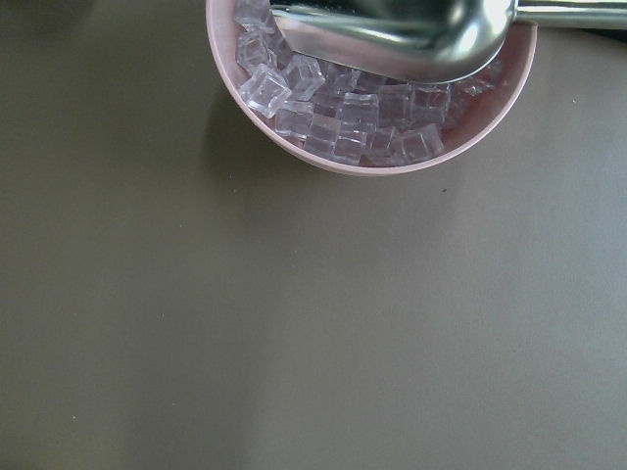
Prompt: What depth would a depth sensor at the camera report for pixel (336, 272) in cm?
Response: Estimated at 34.6 cm.

Prompt: depth from camera for pixel (507, 82)
[cm]
Response: Roughly 28.2 cm.

Prompt: Determine whether pixel (148, 130) is positioned at a distance of less than 19 cm from the camera.
Response: no

Prompt: From where this photo was taken, how far away is pixel (291, 128) in cm?
Response: I'd estimate 30.5 cm.

